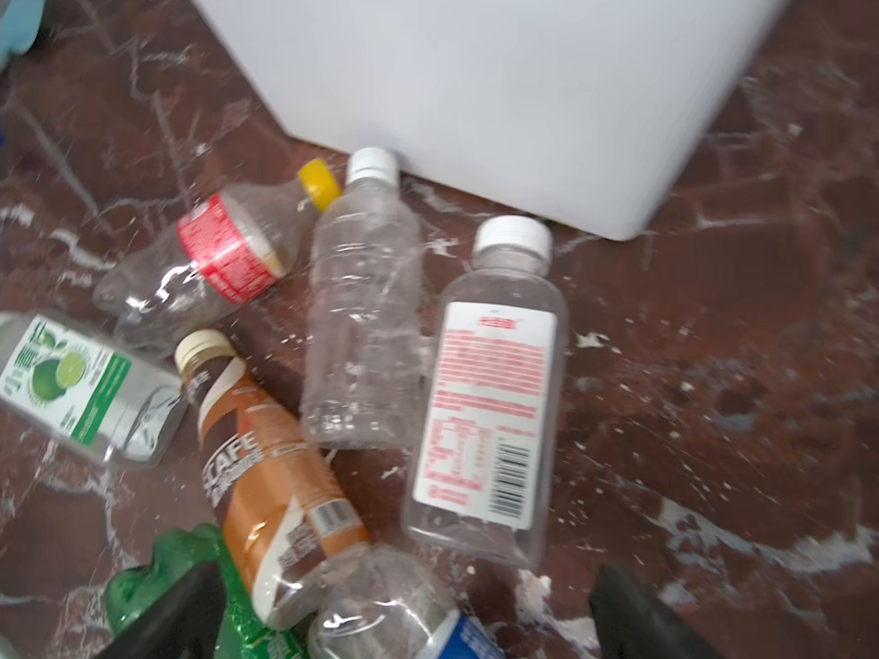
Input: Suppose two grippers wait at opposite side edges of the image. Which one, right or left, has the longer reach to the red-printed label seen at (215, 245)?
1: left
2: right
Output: 2
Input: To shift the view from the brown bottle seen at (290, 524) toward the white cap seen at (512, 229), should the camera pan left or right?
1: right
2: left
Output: 1
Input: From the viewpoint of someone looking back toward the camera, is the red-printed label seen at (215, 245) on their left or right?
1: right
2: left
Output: 1
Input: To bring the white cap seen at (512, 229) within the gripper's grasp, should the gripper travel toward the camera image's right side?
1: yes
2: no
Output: 1
